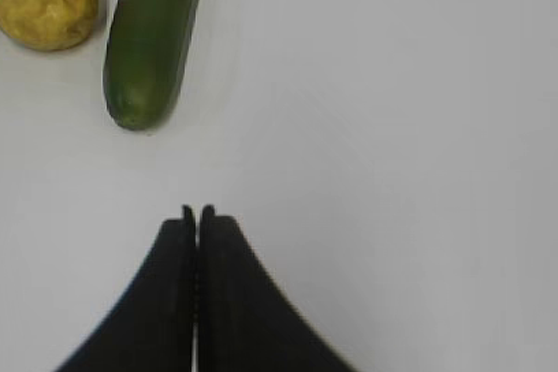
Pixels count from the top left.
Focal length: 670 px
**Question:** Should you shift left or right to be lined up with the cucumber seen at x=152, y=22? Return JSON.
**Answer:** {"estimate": "left"}

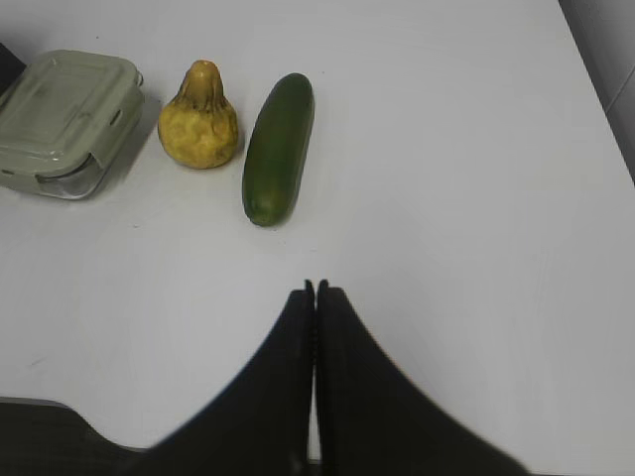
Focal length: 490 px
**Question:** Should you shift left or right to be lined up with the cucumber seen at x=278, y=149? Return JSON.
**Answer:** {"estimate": "left"}

